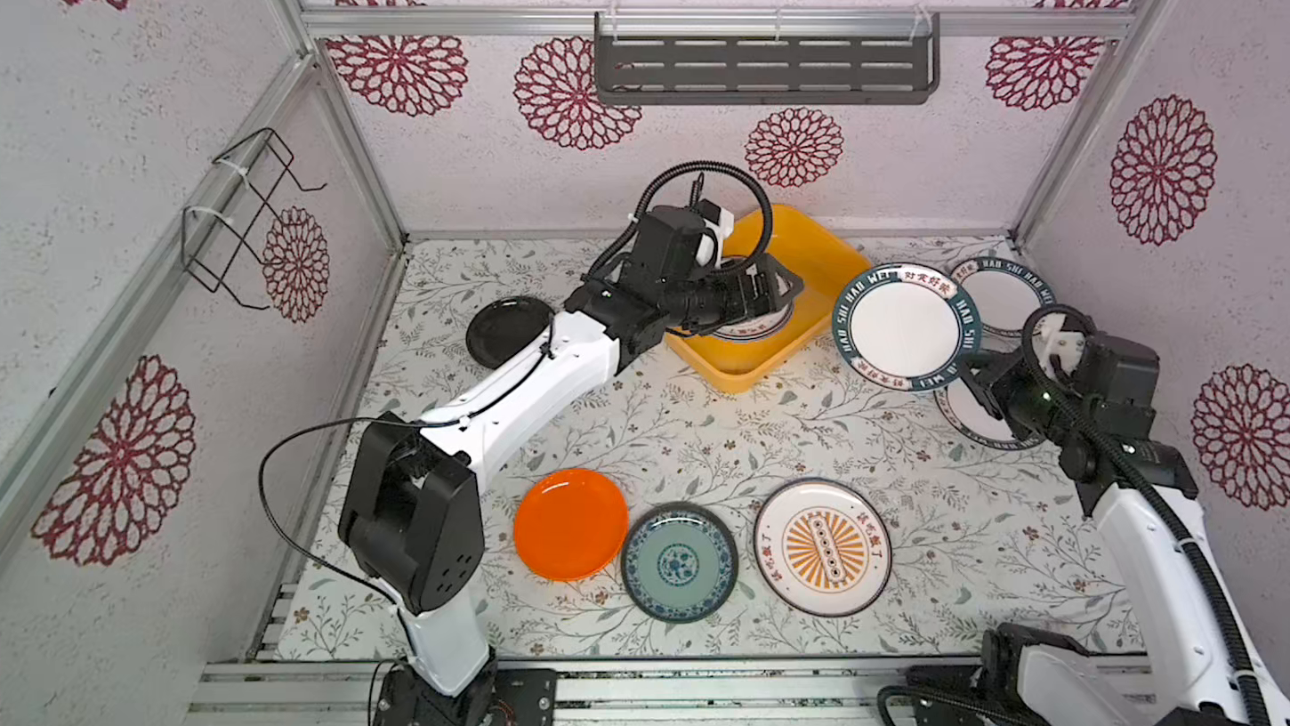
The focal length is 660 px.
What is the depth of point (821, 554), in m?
0.862
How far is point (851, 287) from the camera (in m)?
0.874
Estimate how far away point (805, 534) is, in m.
0.879
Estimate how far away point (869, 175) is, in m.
1.205
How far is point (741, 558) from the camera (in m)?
0.864
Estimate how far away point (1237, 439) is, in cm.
81.5
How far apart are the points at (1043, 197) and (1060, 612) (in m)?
0.706
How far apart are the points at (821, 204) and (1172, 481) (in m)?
0.796
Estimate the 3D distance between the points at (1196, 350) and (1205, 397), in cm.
6.2
